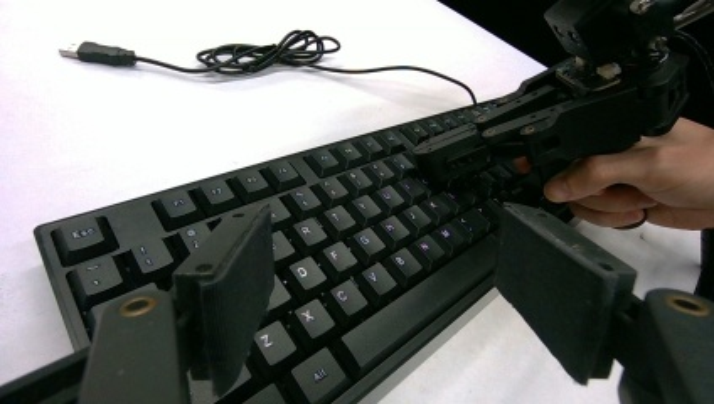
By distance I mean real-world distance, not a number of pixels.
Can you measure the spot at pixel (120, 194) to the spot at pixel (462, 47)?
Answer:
Around 44.4cm, point to point.
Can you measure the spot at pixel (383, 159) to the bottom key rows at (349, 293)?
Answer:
Around 10.4cm, point to point.
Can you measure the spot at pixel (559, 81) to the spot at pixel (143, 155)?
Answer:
Around 25.5cm, point to point.
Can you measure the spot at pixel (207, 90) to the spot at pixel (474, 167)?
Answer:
Around 20.0cm, point to point.
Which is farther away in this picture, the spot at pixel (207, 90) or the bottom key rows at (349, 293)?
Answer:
The spot at pixel (207, 90) is more distant.
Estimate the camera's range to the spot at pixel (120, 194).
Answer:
Close to 19.1cm.
